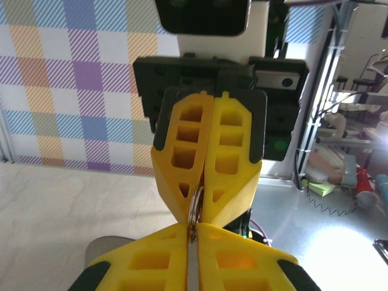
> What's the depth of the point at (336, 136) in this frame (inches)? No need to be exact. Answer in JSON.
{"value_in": 45}
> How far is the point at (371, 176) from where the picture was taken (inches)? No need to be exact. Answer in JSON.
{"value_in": 33}
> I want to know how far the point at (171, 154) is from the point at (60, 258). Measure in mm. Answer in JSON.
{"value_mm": 516}
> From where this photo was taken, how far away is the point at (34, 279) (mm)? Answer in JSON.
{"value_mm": 447}
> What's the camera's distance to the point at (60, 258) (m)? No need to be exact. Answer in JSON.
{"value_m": 0.49}
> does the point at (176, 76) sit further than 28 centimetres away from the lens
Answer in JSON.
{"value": false}
